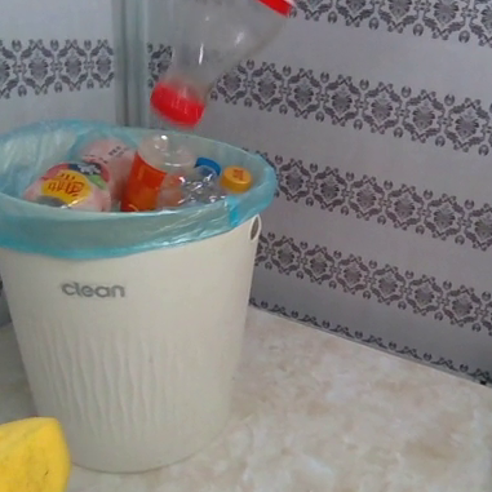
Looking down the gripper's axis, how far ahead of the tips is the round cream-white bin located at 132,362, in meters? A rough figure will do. 0.31m
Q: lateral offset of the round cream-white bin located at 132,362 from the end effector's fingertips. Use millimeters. left: 172mm
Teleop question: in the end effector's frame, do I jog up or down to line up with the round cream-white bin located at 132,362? down
